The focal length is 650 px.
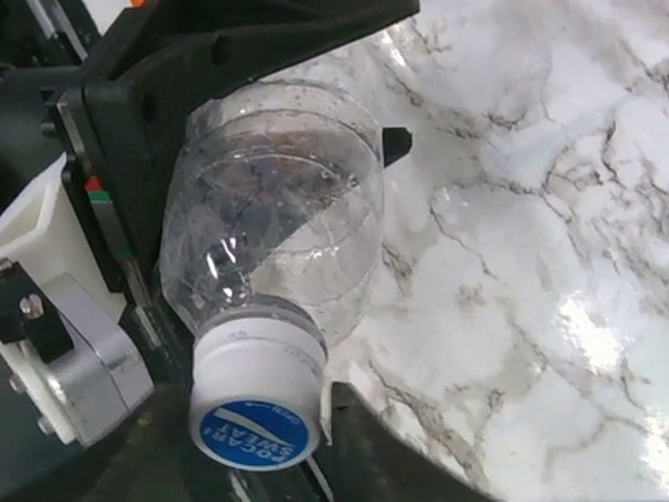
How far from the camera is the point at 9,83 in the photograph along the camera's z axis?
213 millimetres

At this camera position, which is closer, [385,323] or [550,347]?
[550,347]

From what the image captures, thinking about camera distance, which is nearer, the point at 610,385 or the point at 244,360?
the point at 244,360

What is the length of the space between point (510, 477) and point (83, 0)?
43.1 centimetres

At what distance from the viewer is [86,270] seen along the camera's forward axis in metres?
0.19

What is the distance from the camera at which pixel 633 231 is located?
0.32m

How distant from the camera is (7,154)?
207 mm

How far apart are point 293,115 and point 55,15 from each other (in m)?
0.38

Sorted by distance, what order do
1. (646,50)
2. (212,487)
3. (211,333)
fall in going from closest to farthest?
(211,333) < (646,50) < (212,487)

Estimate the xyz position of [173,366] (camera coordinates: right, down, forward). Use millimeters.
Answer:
(-127, 91, 498)

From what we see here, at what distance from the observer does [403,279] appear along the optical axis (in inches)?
15.25

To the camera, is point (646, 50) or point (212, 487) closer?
point (646, 50)

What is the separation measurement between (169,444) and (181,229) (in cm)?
6.3

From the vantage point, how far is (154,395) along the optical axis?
0.13 m

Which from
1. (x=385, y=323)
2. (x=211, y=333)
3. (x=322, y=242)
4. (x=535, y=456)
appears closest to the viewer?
(x=211, y=333)

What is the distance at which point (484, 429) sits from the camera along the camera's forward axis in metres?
0.38

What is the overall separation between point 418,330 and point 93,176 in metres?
0.25

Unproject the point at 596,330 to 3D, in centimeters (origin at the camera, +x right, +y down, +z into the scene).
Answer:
(13.3, 4.1, 33.9)

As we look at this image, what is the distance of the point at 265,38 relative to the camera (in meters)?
0.20

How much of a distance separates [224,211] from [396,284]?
23.9 cm

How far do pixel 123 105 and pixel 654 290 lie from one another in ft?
0.87

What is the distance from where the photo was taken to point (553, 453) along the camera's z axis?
361 mm

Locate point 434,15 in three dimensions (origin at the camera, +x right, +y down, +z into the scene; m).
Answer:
(0.050, -0.120, 0.349)
